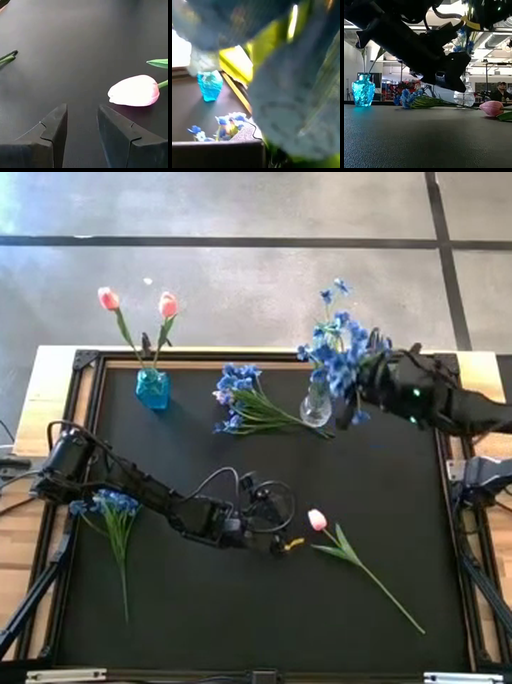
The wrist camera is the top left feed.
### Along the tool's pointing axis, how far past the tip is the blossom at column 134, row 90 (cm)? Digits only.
3.8

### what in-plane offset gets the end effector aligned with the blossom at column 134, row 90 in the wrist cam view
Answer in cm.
5.2 to the right, 0.1 up

